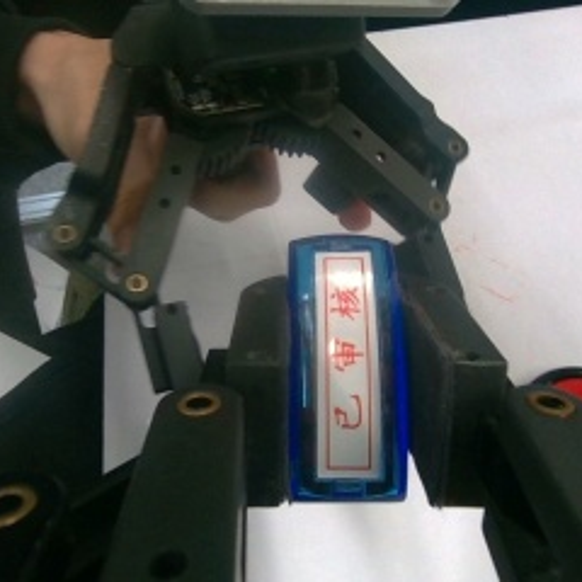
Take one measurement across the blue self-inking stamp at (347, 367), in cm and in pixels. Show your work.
Actual span ≈ 4.4 cm
Opposite edges: (347, 236), (347, 500)
Apparent span = 500 - 236 = 264 px
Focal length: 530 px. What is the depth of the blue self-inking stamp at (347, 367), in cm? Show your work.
Depth = focal length * actual span / apparent span = 530 * 4.4 / 264 = 8.8 cm
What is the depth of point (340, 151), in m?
0.166
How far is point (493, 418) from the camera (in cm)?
7.4
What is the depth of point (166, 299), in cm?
30.0
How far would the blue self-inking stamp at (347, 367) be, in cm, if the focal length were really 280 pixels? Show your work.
Depth = focal length * actual span / apparent span = 280 * 4.4 / 264 = 4.7 cm
